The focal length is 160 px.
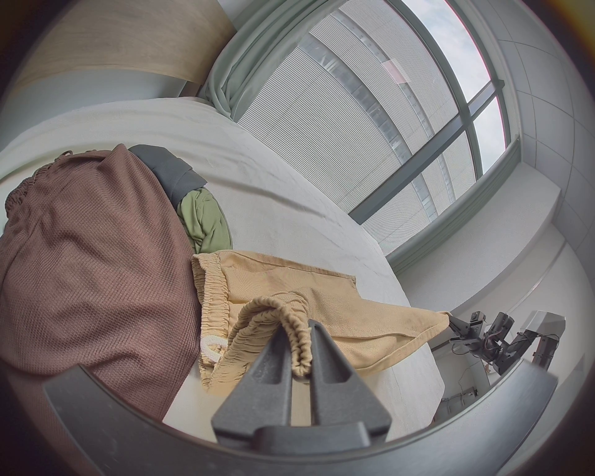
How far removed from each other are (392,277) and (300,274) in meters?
1.023

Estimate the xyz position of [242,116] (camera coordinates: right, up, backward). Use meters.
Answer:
(-0.366, 0.812, -0.884)

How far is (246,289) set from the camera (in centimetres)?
19.3

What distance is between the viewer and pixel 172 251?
0.152m

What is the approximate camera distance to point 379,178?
4.298 ft

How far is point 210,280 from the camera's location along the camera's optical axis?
0.525 feet

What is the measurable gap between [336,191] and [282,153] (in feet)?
1.844

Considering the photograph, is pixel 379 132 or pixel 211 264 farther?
pixel 379 132

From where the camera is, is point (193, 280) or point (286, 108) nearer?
point (193, 280)

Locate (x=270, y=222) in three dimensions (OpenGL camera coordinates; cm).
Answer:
(-6.6, 4.1, -39.9)

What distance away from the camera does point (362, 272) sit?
0.653 metres

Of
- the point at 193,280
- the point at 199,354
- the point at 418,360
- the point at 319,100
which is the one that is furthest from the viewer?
the point at 319,100

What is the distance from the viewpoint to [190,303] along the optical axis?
5.50 inches

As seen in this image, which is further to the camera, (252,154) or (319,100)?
(319,100)

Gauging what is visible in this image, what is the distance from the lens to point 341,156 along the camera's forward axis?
1.149m

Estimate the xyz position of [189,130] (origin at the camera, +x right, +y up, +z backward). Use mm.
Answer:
(-345, 347, -394)

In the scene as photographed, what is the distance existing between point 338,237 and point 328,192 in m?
0.754

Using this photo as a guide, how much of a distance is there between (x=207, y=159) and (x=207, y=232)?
0.277 metres

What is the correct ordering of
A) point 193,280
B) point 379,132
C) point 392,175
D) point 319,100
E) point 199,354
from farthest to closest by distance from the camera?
1. point 392,175
2. point 379,132
3. point 319,100
4. point 193,280
5. point 199,354

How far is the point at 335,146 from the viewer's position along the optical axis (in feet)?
3.595

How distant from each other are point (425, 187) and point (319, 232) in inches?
57.92

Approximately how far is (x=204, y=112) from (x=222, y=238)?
2.541 ft

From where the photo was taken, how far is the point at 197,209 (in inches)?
8.18
